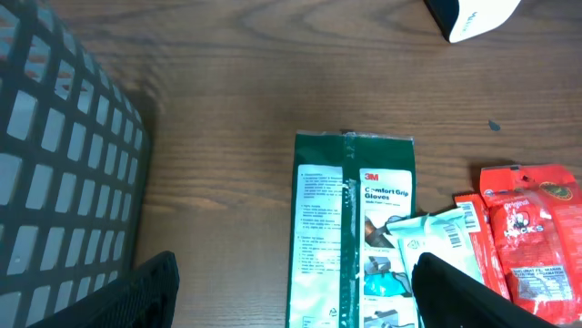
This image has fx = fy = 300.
Input: If this photo were mirrored horizontally, on which side of the orange pack seen at (532, 197) would the gripper appear, left or right?
a. right
b. left
Output: a
Input: Is the orange pack seen at (532, 197) lost if only the right half of the frame is kept?
a. yes
b. no
Output: b
